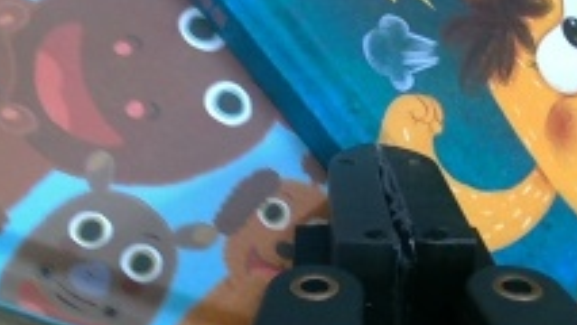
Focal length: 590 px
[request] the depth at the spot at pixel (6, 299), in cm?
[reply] 9 cm
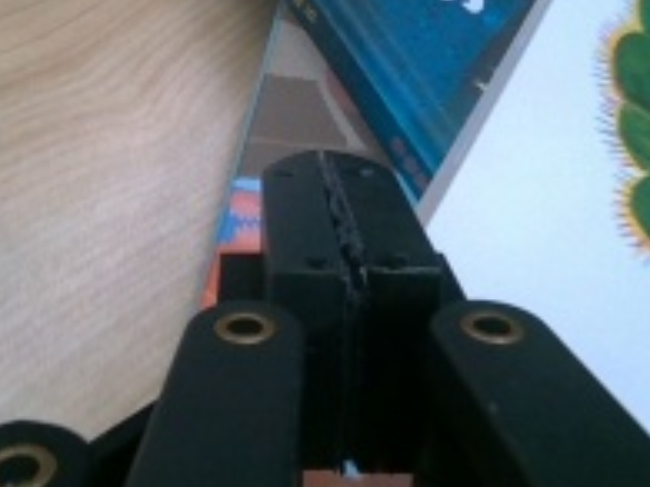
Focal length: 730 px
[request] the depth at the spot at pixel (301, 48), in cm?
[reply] 15 cm
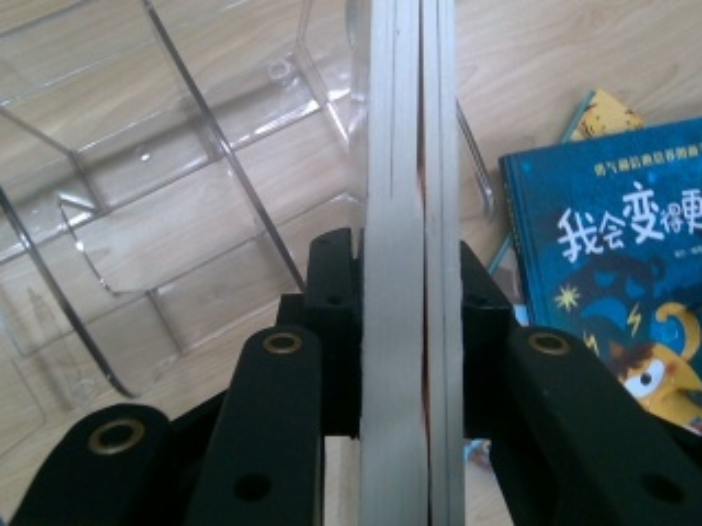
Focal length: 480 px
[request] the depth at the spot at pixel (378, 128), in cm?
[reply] 8 cm
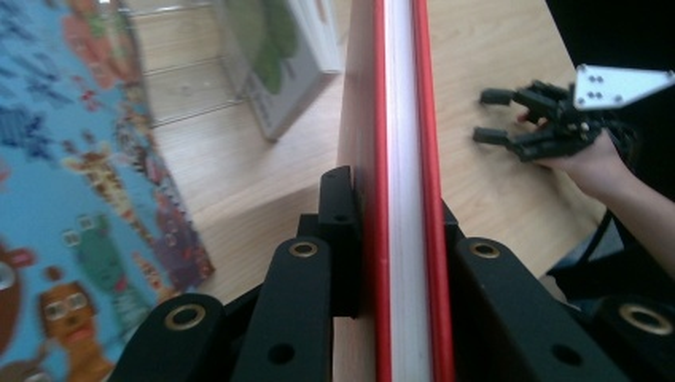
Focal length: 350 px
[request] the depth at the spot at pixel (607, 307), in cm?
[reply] 6 cm
